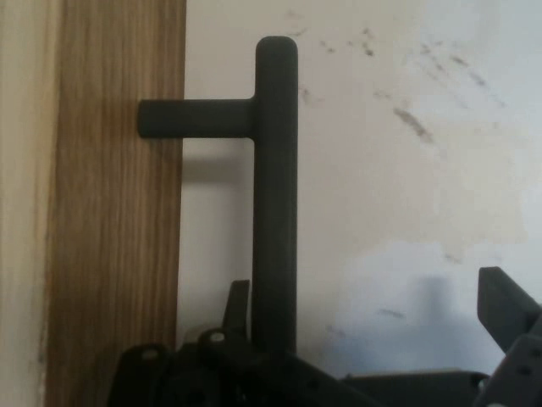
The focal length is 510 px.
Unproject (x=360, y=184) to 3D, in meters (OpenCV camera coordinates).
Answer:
(0.041, -0.008, 0.234)

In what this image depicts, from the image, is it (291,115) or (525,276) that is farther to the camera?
(525,276)

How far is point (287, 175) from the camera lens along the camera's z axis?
6.06 inches

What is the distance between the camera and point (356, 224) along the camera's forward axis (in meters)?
0.232

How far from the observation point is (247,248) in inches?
9.35

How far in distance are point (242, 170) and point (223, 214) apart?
0.023 meters

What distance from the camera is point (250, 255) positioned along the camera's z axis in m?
0.237

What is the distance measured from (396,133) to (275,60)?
0.315 ft

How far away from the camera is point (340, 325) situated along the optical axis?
22.8 cm

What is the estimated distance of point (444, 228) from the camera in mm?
227

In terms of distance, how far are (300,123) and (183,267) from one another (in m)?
0.087

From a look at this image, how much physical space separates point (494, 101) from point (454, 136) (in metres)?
0.023

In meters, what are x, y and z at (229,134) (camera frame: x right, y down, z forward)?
(-0.014, -0.022, 0.164)

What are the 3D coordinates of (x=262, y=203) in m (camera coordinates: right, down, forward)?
(-0.003, 0.000, 0.153)

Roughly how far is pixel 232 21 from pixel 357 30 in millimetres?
61

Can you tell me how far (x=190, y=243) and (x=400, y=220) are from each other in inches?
3.83

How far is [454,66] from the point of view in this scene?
0.235 meters

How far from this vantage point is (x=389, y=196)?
0.760 ft

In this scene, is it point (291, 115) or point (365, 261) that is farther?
point (365, 261)

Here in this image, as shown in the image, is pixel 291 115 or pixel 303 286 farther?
pixel 303 286

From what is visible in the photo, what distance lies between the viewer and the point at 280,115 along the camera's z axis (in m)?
0.155
